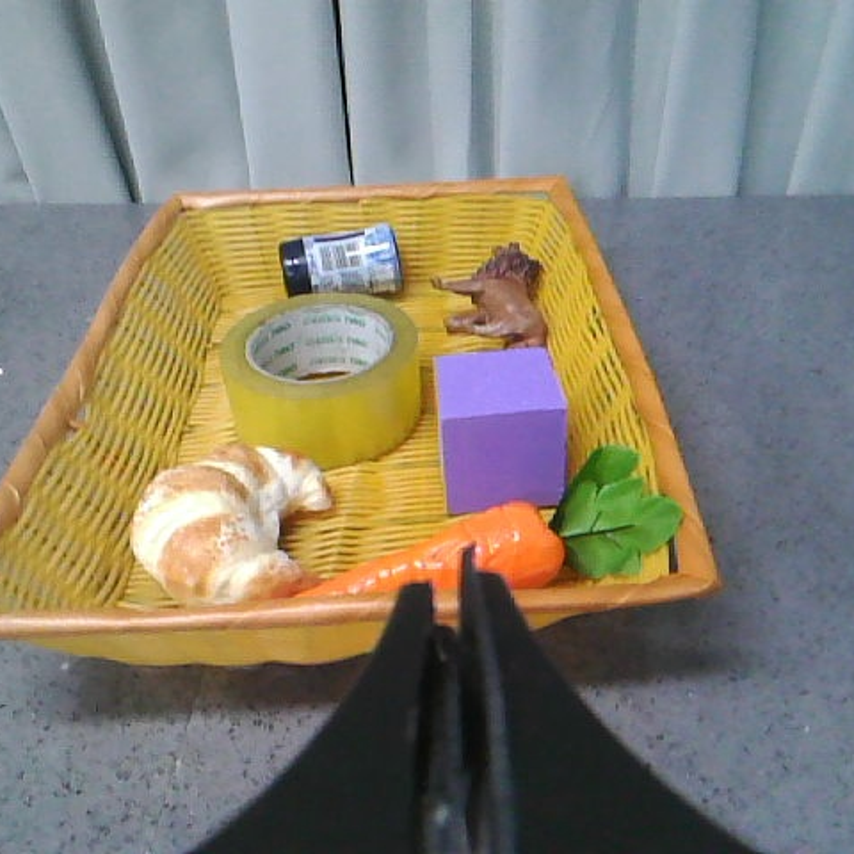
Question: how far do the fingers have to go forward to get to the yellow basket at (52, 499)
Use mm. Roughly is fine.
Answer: Approximately 257 mm.

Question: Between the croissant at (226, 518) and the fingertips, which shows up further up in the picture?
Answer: The croissant at (226, 518).

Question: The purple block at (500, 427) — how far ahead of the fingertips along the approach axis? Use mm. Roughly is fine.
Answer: Approximately 284 mm.

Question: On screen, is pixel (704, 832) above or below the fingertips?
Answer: Below.

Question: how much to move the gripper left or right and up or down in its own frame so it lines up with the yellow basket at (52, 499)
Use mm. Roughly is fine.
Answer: Left 178 mm, down 107 mm.

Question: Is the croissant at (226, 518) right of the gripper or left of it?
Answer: Left.

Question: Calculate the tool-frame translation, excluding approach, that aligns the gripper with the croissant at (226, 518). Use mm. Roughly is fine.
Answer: Left 95 mm, down 105 mm.

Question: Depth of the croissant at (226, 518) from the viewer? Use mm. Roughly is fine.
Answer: Approximately 375 mm.

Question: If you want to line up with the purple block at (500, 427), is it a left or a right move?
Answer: Right.

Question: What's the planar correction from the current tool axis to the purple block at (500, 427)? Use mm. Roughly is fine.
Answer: Right 25 mm, down 83 mm.

